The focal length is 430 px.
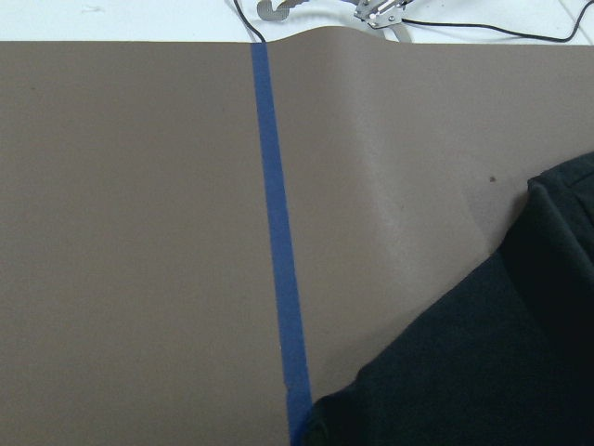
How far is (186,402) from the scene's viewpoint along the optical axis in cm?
16.4

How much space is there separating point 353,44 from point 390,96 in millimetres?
46

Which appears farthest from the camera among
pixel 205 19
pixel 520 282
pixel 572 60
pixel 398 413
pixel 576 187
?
pixel 205 19

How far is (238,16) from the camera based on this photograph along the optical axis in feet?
1.538

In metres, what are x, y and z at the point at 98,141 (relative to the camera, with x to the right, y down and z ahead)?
(-0.103, -0.044, 0.225)

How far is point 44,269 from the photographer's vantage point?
7.32 inches

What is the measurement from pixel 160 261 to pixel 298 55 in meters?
0.158

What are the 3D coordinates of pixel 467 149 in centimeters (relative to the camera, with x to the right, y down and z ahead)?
(9.7, -4.4, 24.8)

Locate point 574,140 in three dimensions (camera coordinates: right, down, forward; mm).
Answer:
(167, -51, 260)

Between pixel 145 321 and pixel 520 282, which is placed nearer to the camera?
pixel 145 321

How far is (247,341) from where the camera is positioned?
7.01 inches

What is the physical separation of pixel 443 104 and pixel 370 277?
0.131m

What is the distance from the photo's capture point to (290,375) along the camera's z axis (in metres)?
0.172

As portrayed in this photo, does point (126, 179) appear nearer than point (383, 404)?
No

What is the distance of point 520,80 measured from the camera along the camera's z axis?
0.285m

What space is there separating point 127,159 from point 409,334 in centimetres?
16.1

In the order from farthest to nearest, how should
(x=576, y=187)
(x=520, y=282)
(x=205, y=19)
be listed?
1. (x=205, y=19)
2. (x=576, y=187)
3. (x=520, y=282)

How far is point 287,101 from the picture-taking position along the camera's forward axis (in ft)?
0.828

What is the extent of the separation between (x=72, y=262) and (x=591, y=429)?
0.226 metres

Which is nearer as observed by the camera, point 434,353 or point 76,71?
point 434,353

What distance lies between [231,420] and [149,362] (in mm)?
39

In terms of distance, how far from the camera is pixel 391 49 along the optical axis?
0.936 ft

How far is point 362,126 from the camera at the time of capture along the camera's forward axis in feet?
0.811
